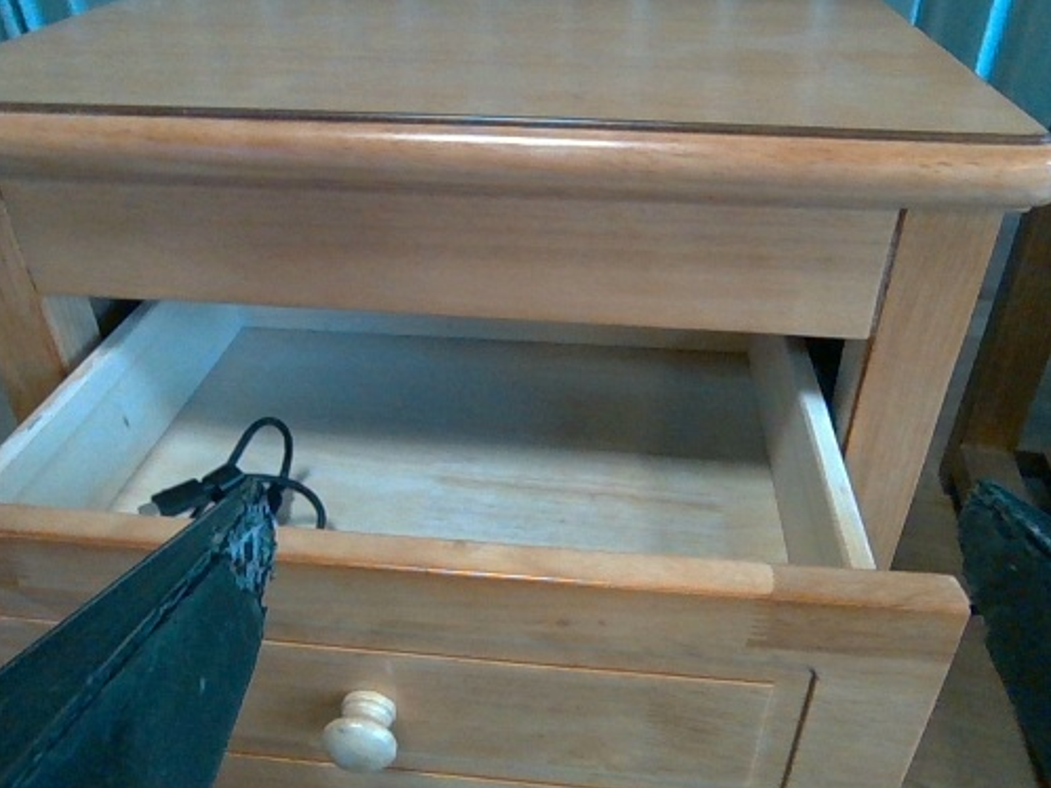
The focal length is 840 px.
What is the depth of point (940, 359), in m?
0.350
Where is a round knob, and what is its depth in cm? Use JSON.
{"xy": [359, 732], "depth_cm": 27.0}
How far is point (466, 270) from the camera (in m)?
0.349
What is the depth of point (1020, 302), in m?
0.724
